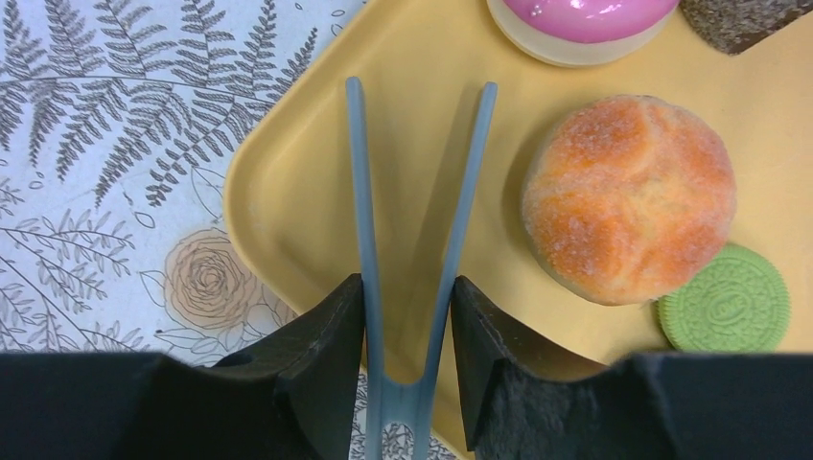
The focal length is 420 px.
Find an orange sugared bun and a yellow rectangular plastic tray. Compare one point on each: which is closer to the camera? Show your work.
Orange sugared bun: at (631, 189), depth: about 11.8 cm
Yellow rectangular plastic tray: at (425, 48), depth: about 15.6 cm
Compare the depths: 11.8 < 15.6
Closer to the camera: orange sugared bun
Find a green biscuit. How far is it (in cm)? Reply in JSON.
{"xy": [724, 315], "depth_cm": 14.4}
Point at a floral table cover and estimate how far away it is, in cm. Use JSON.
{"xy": [142, 80], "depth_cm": 16.2}
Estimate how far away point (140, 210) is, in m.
0.16
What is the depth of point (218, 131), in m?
0.16
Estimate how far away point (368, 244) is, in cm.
15.3
